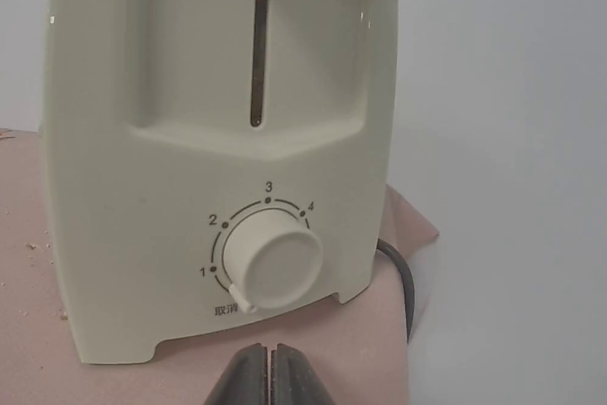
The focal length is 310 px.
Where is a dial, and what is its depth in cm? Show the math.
Position in the image: (270, 268)
Endpoints: (222, 268), (322, 248)
Size in the image = √((322 - 222)² + (268 - 248)²) = 102 px
Real size ≈ 3.2 cm
Distance = focal length · real size / size in the image = 310 · 3.2 / 102 = 9.7 cm
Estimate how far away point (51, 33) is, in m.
0.062
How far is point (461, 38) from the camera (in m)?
0.264
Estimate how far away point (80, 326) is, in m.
0.087
